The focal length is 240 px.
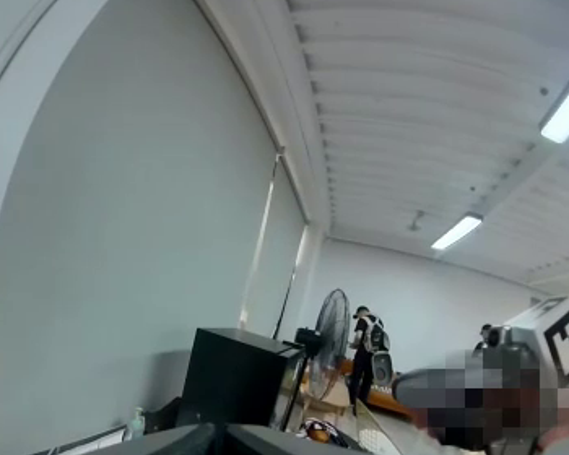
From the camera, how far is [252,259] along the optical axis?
2.044 meters

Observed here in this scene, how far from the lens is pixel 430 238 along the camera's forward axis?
413.7 cm

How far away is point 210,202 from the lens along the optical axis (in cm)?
134.9

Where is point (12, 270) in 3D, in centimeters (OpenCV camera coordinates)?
(-70.1, 5.8, 39.4)

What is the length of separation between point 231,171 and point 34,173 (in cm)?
113.3

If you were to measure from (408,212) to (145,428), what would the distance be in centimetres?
390.1

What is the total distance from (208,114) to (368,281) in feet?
13.694

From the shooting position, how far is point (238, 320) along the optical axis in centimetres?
190.1

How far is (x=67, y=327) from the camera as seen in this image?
538mm

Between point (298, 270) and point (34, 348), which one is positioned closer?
point (34, 348)

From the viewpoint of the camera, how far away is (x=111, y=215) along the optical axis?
0.729 metres

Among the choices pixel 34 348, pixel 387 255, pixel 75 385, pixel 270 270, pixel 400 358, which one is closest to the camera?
pixel 34 348

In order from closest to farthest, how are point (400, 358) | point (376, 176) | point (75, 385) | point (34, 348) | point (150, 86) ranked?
point (34, 348) < point (75, 385) < point (150, 86) < point (376, 176) < point (400, 358)

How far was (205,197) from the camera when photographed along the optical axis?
4.262ft

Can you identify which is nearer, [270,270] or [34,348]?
[34,348]

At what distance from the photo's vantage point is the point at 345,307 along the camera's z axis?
66.36 inches

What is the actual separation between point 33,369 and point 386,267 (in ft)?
16.548

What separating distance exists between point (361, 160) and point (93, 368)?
2.964 metres

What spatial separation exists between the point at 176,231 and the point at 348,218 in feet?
11.961

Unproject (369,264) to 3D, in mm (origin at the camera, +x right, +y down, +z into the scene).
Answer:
(1624, 636, 4722)

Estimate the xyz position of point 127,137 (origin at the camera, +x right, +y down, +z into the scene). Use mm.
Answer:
(-531, -359, 782)

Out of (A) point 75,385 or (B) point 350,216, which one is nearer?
(A) point 75,385

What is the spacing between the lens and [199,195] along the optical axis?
1237 millimetres
